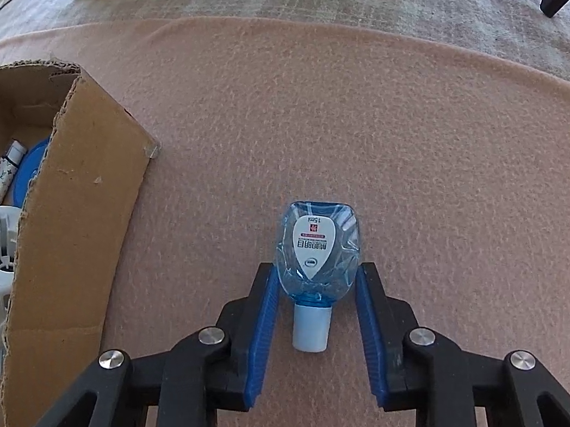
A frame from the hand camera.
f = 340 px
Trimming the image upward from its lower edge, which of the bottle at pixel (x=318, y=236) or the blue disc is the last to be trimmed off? The blue disc.
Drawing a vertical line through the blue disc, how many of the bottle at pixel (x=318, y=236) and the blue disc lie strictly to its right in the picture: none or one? One.
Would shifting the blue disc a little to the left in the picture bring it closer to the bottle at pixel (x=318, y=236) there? No.
